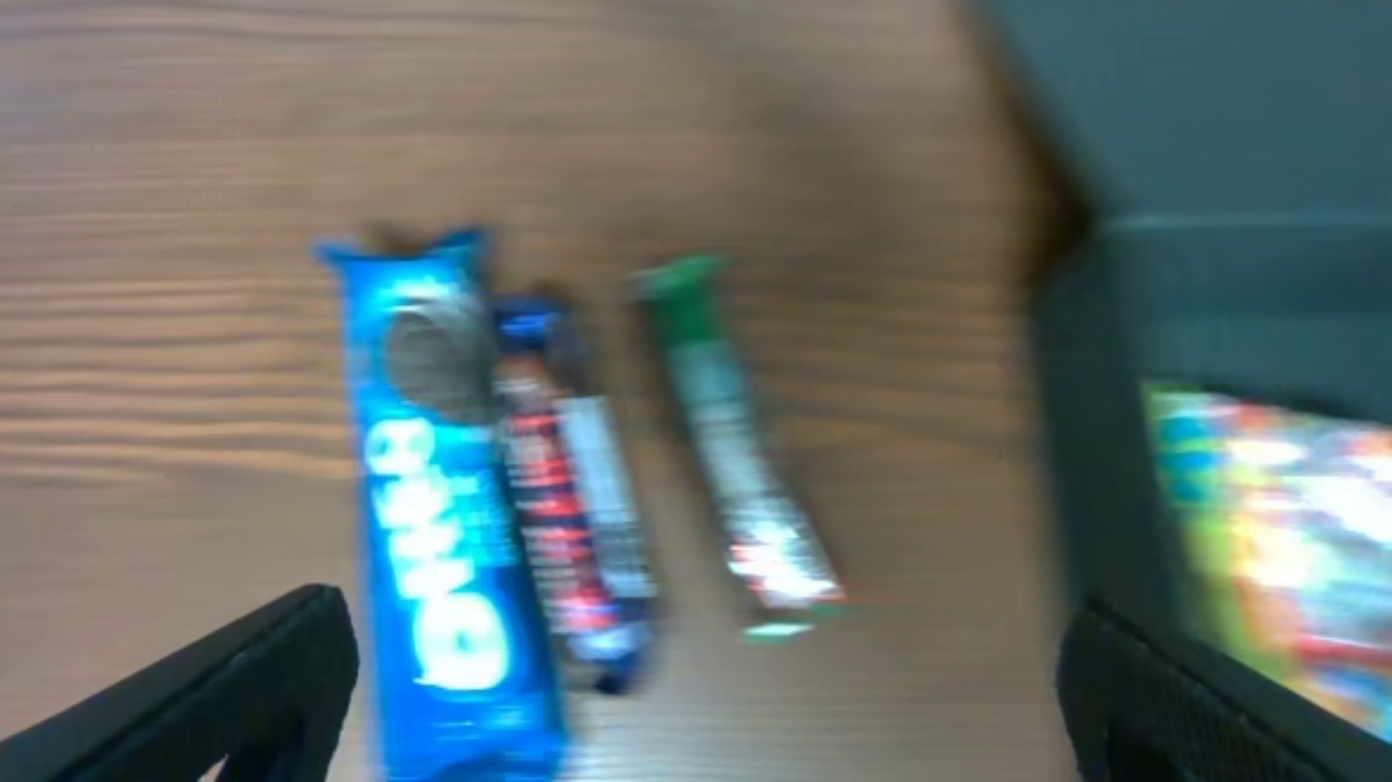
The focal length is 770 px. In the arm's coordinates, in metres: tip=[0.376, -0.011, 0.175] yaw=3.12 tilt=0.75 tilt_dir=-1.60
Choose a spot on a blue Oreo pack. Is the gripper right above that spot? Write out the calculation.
Blue Oreo pack: pixel (470, 709)
Going straight down, the gripper lands at: (692, 601)
Offset right in the picture ≈ -0.068 m
Offset up in the picture ≈ -0.032 m
Picture right, in the arm's axes = (cos(yaw), sin(yaw)) = (cos(3.12), sin(3.12)) = (-1.000, 0.022)
Picture up, in the arm's axes = (-sin(yaw), cos(yaw)) = (-0.022, -1.000)
Move = offset right × picture right + offset up × picture up = -0.068 × (-1.000, 0.022) + (-0.032) × (-0.022, -1.000) = (0.069, 0.031) m
Goal = tip + move = (0.376, -0.011) + (0.069, 0.031) = (0.445, 0.020) m
Distance to move = √(0.069² + 0.031²) = 0.076 m
Lined up (within 0.02 m)? 0.076 ≥ 0.02, so no
